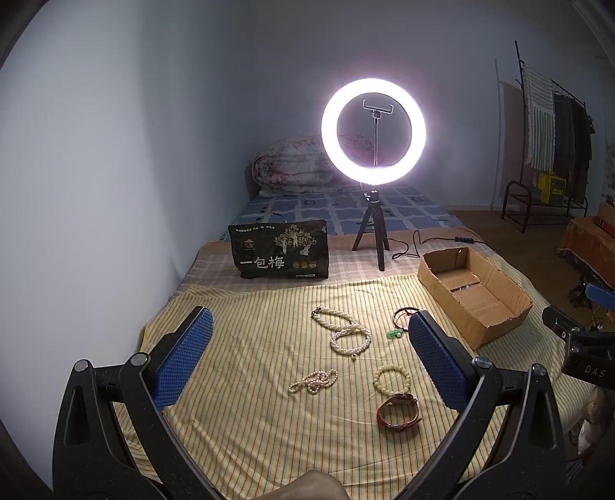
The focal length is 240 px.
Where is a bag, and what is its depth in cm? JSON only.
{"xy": [265, 249], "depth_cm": 56.8}
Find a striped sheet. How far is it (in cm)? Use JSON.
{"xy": [250, 434], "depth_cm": 24.4}
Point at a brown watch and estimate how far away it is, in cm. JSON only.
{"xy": [402, 398], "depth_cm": 26.2}
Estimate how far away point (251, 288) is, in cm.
56.2
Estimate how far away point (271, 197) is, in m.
1.35
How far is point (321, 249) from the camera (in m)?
0.56
